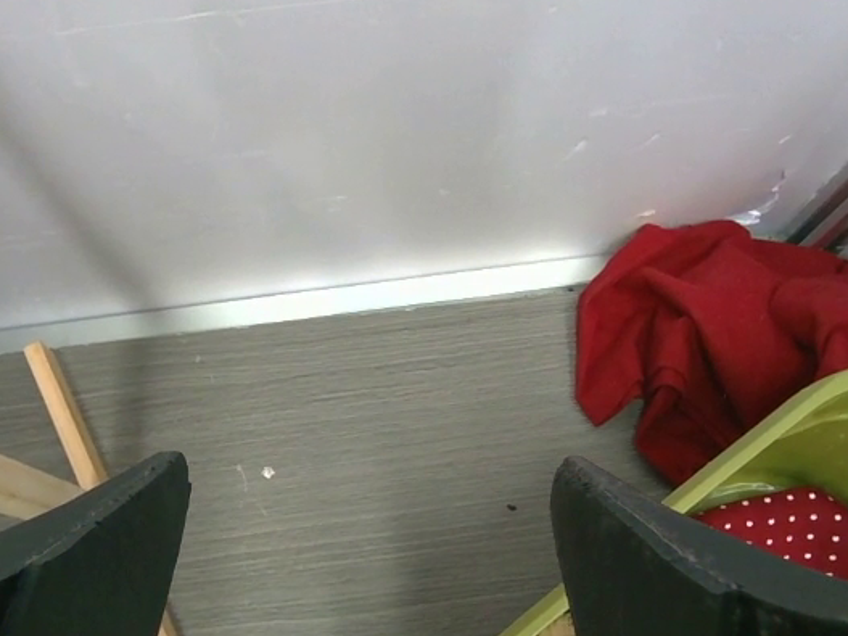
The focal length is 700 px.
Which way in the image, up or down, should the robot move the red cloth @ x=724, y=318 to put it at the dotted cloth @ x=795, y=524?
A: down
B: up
A
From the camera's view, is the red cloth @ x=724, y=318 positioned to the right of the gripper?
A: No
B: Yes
B
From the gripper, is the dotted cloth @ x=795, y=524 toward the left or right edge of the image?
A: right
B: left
A
